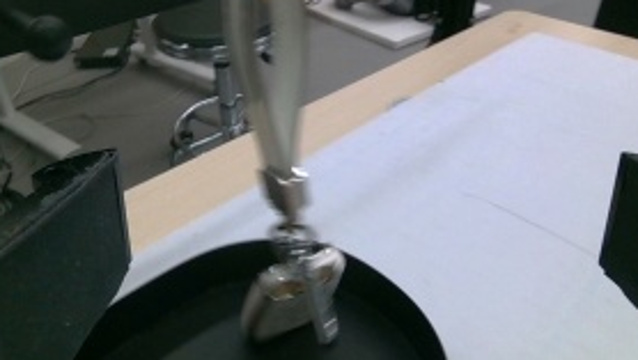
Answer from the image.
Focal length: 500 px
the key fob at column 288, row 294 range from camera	9.4 in
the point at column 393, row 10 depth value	94.1 in
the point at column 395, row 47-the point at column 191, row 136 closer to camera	the point at column 191, row 136
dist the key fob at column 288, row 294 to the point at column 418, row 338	2.6 in
